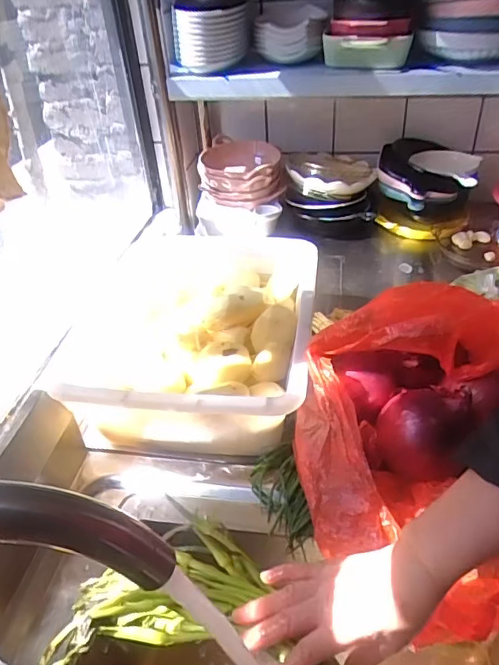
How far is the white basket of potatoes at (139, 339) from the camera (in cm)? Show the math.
Endpoints: (43, 380), (307, 380)
Physical size ≈ 37.6 cm
Size in the image = 307 - 43 = 264 px
Focal length ≈ 510 px
Distance = focal length * physical size / size in the image = 510 * 37.6 / 264 = 72.6 cm
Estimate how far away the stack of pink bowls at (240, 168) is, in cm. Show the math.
Endpoints: (197, 172), (284, 172)
Physical size ≈ 16.5 cm
Size in the image = 284 - 197 = 87 px
Distance = focal length * physical size / size in the image = 510 * 16.5 / 87 = 96.7 cm
